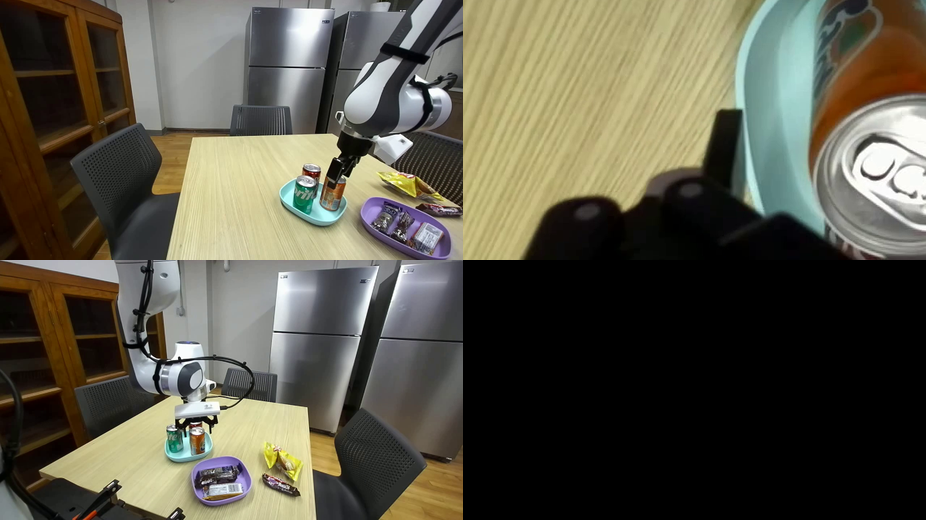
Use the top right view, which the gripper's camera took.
closest between the orange soda can seen at (891,53) and the spot at pixel (698,58) = The orange soda can seen at (891,53).
the spot at pixel (890,188) z-depth = 6.1 in.
nearer item, the spot at pixel (505,134) vs the spot at pixel (514,11) = The spot at pixel (514,11).
the spot at pixel (490,31) observed depth = 10.8 in.
the spot at pixel (644,157) camera distance = 11.8 in.
the spot at pixel (706,70) distance from viewpoint = 10.5 in.
the spot at pixel (698,58) / the spot at pixel (706,70) distance = 0.3 in.
